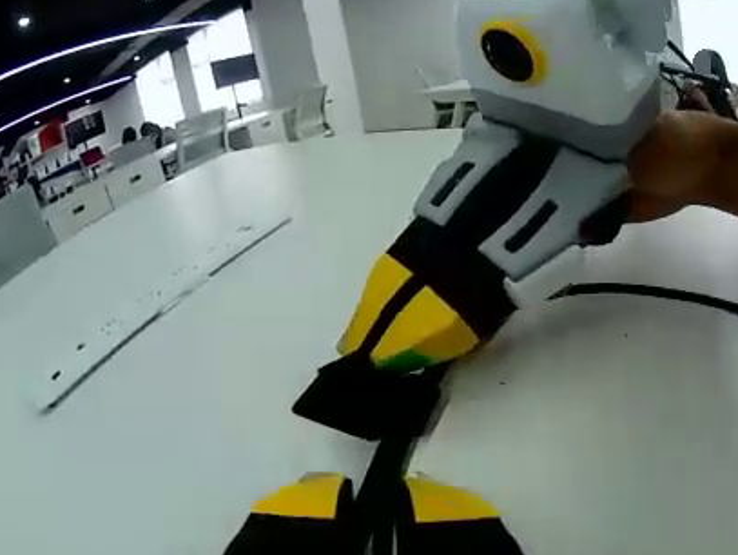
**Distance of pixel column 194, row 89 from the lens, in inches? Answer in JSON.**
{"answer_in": 215.7}

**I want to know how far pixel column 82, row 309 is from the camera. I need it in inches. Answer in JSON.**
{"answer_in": 11.7}

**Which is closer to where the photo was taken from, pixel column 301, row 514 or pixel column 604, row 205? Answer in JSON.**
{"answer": "pixel column 301, row 514"}

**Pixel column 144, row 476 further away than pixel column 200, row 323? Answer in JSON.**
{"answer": false}

